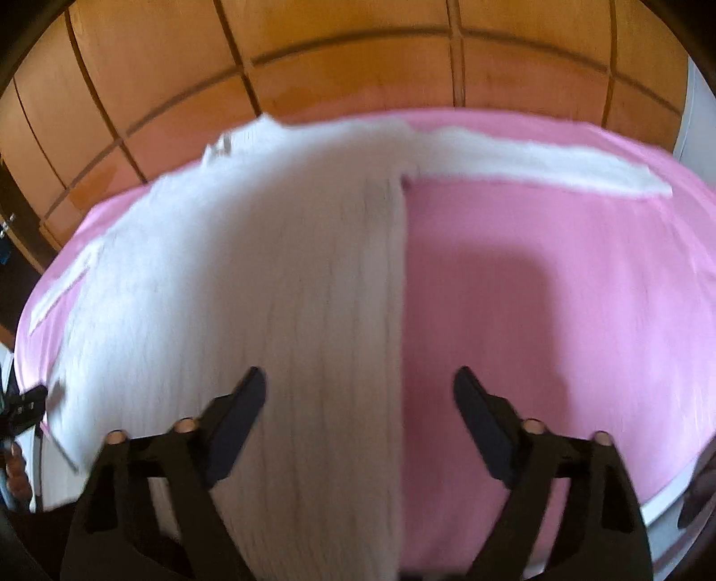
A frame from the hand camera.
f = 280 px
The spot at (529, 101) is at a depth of 0.35 meters.
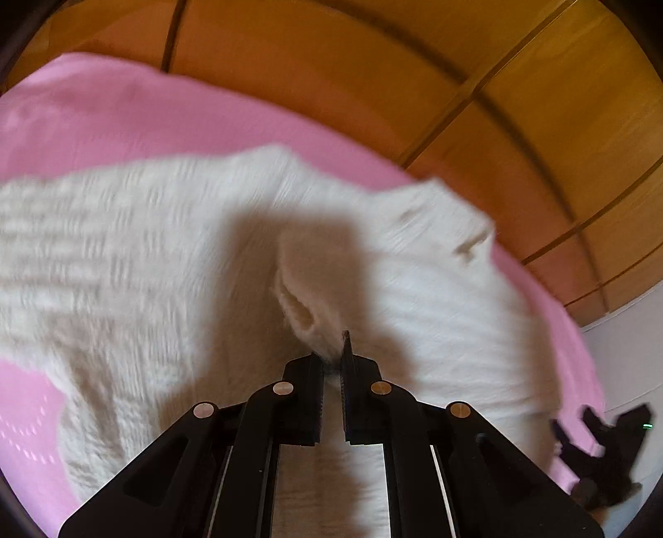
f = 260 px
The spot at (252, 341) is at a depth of 0.12 meters.
